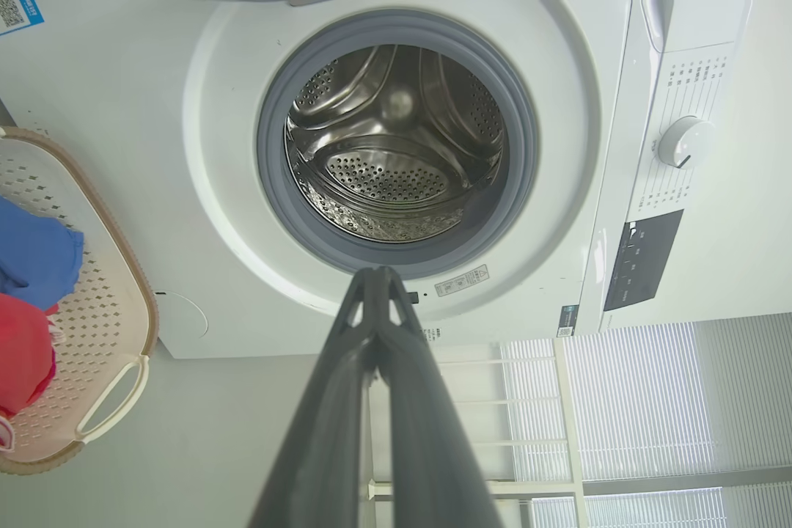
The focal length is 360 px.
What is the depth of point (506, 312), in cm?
54.6
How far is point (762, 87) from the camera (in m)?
0.376
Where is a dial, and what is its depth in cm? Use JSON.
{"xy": [685, 145], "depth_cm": 39.7}
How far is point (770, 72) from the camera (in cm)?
36.6
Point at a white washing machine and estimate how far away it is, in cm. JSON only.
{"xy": [454, 140], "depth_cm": 79.3}
